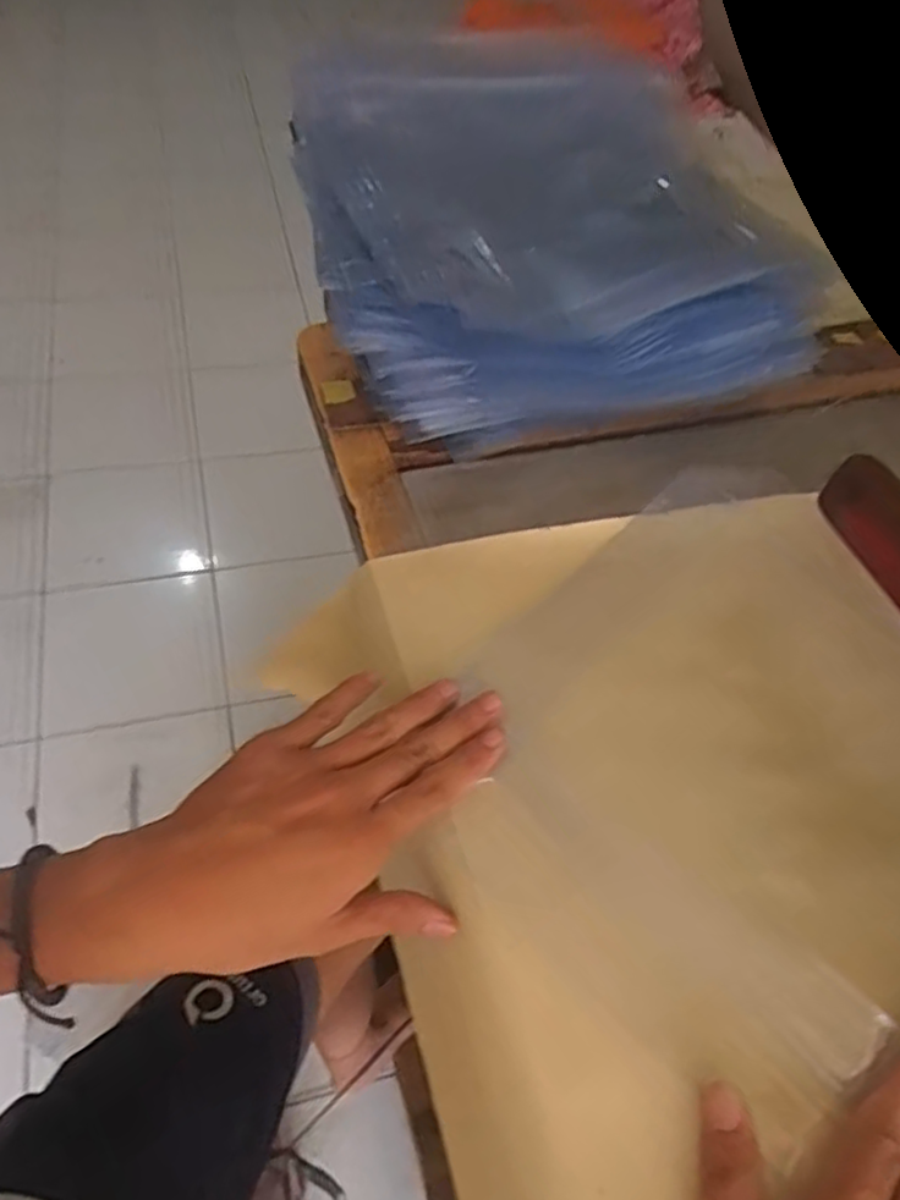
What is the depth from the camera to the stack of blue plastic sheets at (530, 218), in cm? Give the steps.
Edge pixels: (315, 269), (834, 269)
Physical size across the line of sight: about 38.0 cm
Size in pixels = 834 - 315 = 519 px
Focal length: about 780 px
Depth = focal length * physical size / size in pixels = 780 * 38.0 / 519 = 57.1 cm
